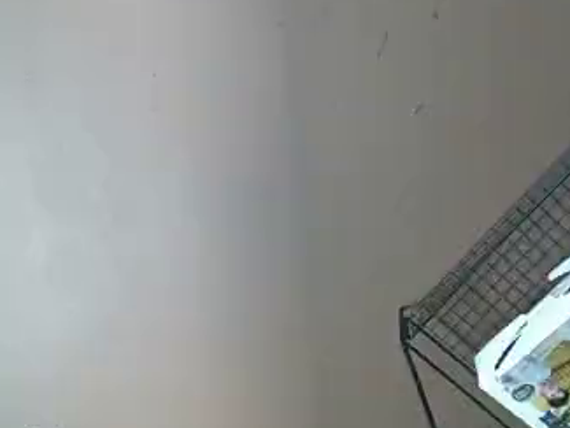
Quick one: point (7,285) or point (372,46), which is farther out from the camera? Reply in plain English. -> Point (7,285) is more distant.
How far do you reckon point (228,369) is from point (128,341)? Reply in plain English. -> The distance is about 3.9 inches.
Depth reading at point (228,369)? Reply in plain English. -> I'd say 25.0 inches.
